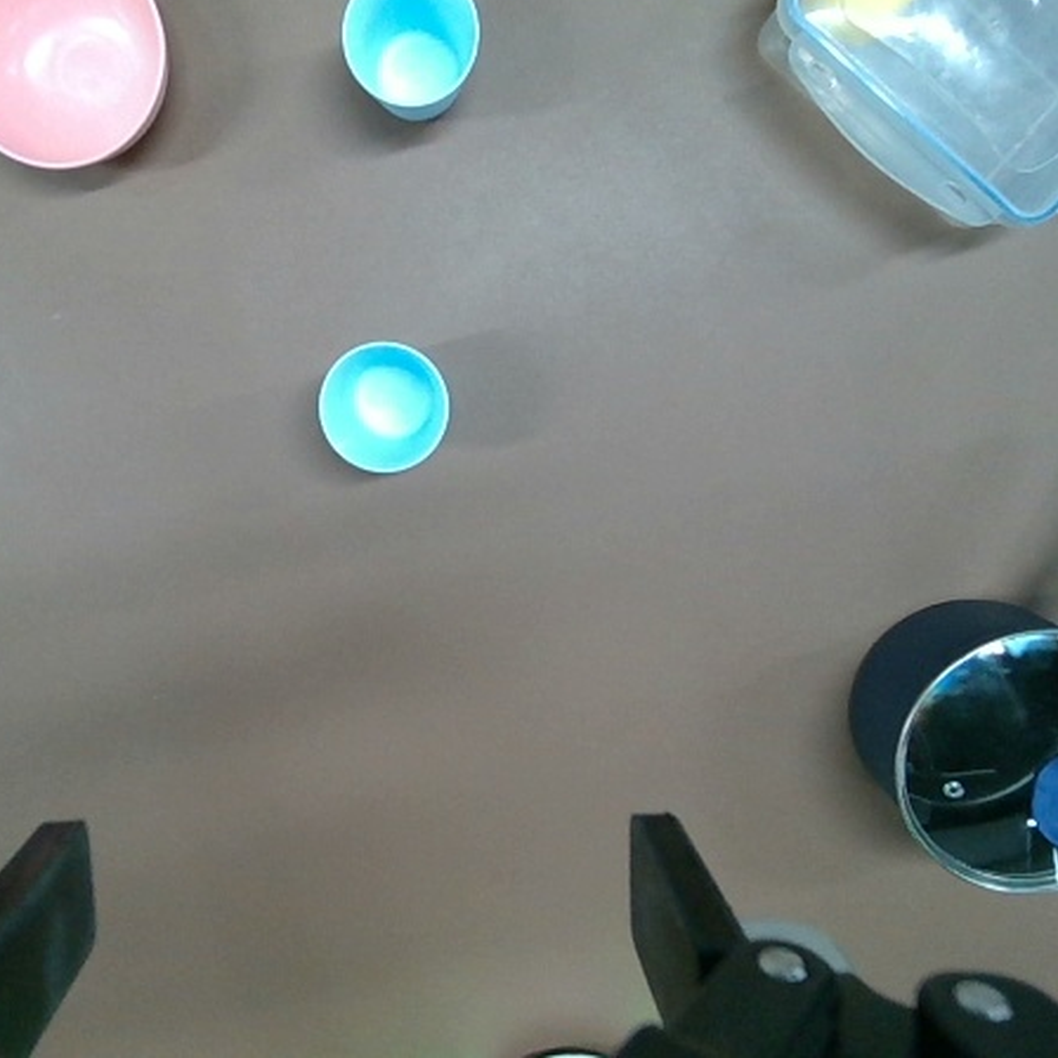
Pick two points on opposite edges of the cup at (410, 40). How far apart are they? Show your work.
Real size ≈ 8.1 cm
Edge pixels: (343, 40), (478, 40)
Size in the image = 478 - 343 = 135 px
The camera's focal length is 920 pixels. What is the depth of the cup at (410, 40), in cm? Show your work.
Depth = focal length * real size / size in the image = 920 * 8.1 / 135 = 55.2 cm
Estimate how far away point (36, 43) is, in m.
0.58
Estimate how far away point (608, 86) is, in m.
0.58
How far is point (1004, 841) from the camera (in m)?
0.59
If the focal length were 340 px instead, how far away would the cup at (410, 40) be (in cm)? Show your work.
Depth = focal length * real size / size in the image = 340 * 8.1 / 135 = 20.4 cm
